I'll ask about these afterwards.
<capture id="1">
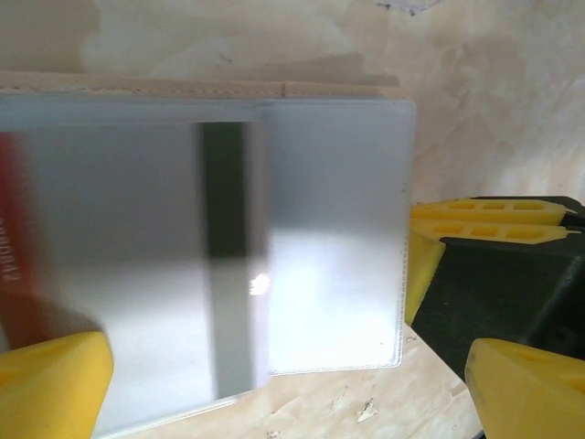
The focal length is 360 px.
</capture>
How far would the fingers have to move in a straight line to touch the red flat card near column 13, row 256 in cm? The red flat card near column 13, row 256 is 6.9 cm away.
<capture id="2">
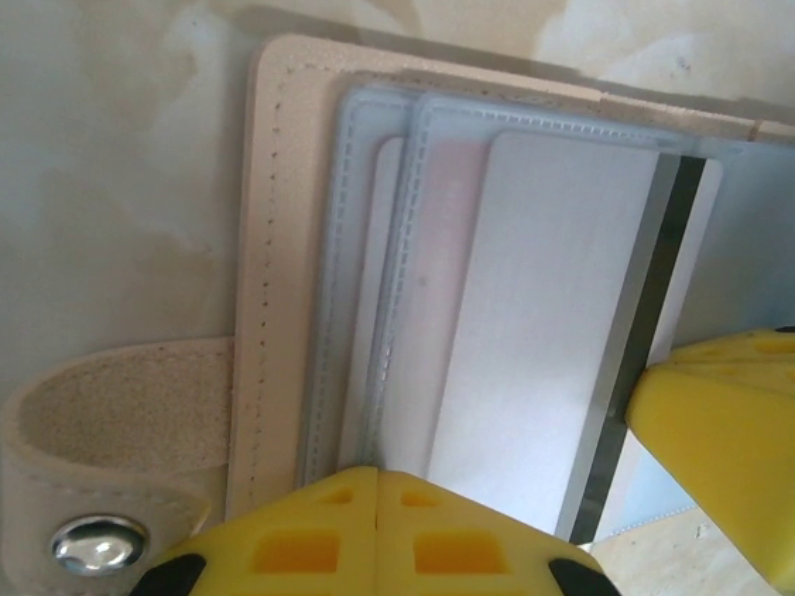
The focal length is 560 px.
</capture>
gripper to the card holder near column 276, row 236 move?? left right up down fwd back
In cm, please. 1.4 cm to the left, 4.6 cm up and 0.3 cm forward to get there.
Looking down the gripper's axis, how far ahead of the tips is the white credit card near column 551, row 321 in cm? 1.7 cm forward.
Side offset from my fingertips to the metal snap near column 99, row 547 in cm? About 3.2 cm to the left.
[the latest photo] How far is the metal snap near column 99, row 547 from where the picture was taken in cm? That's 6.4 cm.
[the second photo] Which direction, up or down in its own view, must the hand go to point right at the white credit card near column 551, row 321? Up.
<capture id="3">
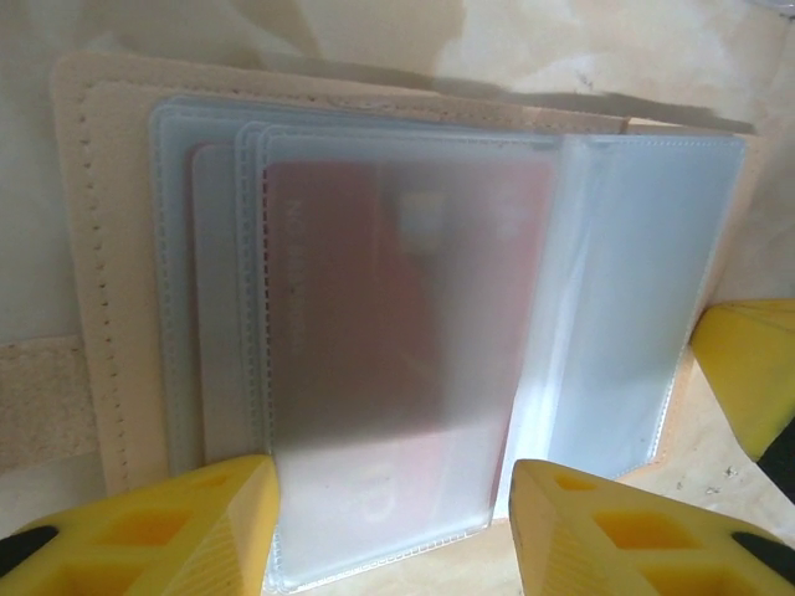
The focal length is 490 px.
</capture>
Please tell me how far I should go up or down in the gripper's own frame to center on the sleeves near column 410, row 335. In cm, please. Jog 2.4 cm up.
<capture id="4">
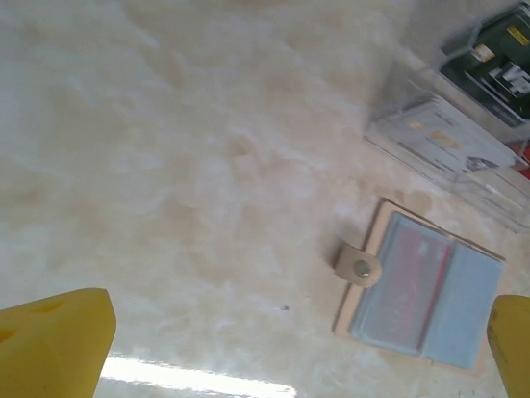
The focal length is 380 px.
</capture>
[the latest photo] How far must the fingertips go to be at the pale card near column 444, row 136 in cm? That's about 20.5 cm.
